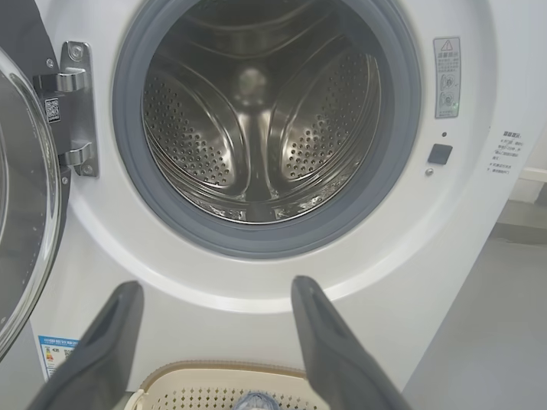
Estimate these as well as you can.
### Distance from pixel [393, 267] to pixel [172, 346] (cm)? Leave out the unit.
31.5

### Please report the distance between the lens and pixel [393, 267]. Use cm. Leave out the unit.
48.4

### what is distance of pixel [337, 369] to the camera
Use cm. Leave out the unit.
7.7

